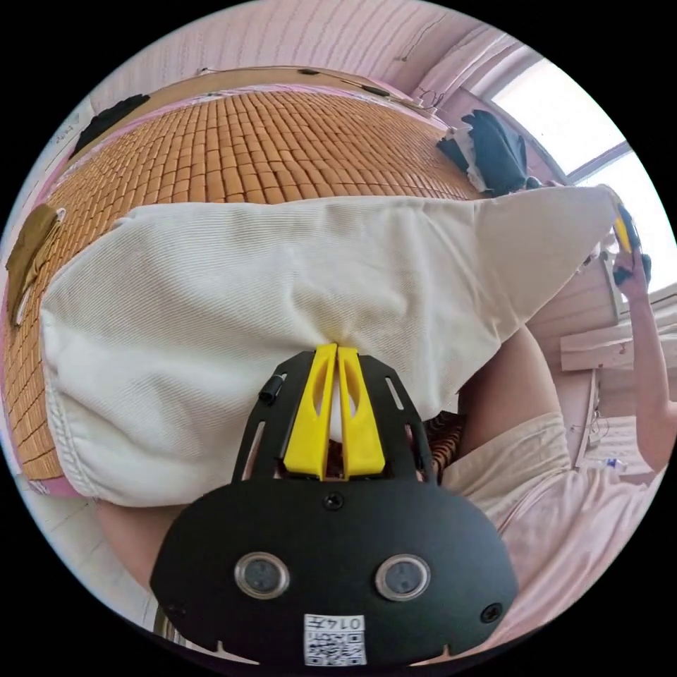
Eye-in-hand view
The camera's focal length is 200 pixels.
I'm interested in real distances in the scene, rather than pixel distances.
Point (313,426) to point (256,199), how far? My estimate is 26.7 centimeters.
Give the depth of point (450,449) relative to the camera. 24.2 centimeters from the camera.
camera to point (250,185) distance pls Around 19.9 centimeters.
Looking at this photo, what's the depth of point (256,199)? The camera is 19.7 centimeters from point (256,199).
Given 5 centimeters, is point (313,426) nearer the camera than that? No
